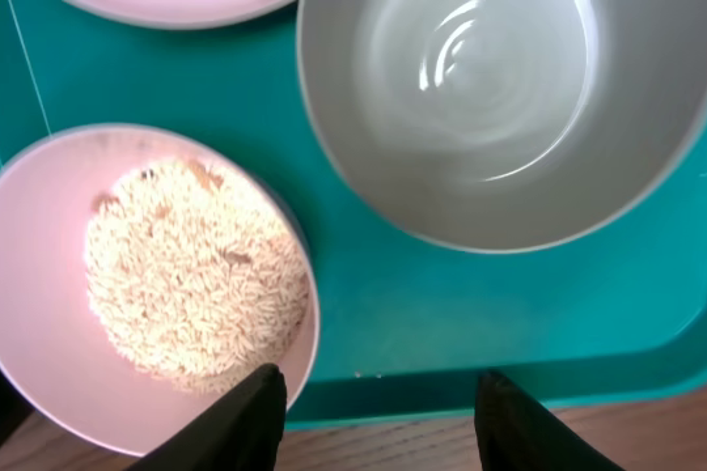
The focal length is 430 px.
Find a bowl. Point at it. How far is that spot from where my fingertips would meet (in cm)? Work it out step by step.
Where the fingertips would meet: at (378, 387), depth ≈ 9.5 cm
Bowl: at (509, 111), depth ≈ 16.4 cm
Ahead = object depth - fingertip depth = 16.4 - 9.5 = 6.9 cm
Right of the fingertips ≈ 5.0 cm
Down from the fingertips ≈ -8.2 cm
Distance = √(ahead² + right² + down²) = √(6.9² + 5.0² + (-8.2)²) = 11.8 cm
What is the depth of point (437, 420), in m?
0.209
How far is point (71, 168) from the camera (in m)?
0.141
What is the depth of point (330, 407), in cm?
19.3
